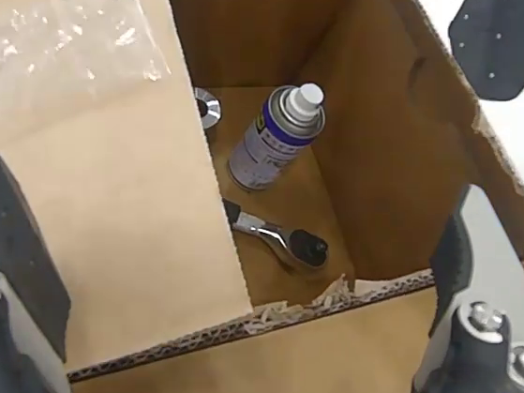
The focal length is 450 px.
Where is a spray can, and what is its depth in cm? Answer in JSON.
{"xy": [289, 120], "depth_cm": 30.2}
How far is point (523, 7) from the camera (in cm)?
19.9
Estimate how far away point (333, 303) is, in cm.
18.9
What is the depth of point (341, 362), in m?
0.173
